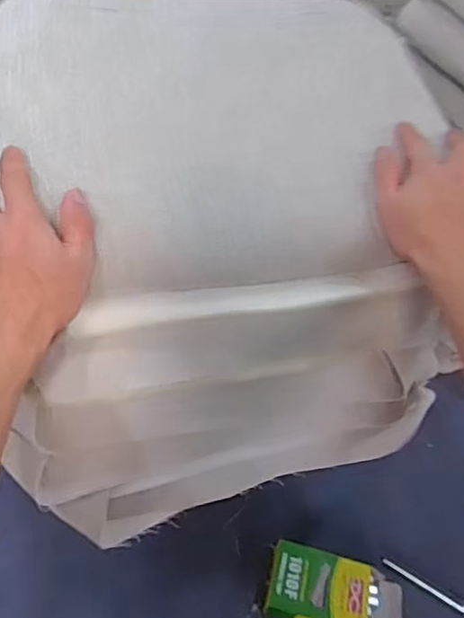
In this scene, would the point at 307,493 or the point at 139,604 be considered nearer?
the point at 139,604

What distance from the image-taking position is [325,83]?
591 millimetres

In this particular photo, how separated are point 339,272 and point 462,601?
47.3 centimetres

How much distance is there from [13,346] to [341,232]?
27.5cm

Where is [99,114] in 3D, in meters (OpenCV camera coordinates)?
(-0.116, -0.171, 0.502)

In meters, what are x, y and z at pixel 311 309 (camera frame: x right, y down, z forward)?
(0.069, 0.000, 0.507)

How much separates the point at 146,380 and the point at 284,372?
0.437 ft

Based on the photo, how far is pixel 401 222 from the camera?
0.486 metres

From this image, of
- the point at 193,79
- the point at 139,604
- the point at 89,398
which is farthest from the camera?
the point at 139,604

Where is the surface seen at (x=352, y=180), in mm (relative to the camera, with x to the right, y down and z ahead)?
(108, -115, 515)

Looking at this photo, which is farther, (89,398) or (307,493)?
(307,493)

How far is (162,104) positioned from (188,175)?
0.310ft

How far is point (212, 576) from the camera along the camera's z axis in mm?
693

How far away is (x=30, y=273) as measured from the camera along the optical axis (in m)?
0.390

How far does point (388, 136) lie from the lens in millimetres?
544

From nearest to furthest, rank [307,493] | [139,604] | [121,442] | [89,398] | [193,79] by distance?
[89,398] < [121,442] < [193,79] < [139,604] < [307,493]

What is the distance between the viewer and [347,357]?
557mm

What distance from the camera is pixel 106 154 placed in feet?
1.556

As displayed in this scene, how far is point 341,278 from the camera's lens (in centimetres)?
49.8

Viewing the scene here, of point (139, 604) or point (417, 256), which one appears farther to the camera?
point (139, 604)

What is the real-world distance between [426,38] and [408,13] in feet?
0.146

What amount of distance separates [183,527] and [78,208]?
0.448 m

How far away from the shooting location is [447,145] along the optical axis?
1.766 ft
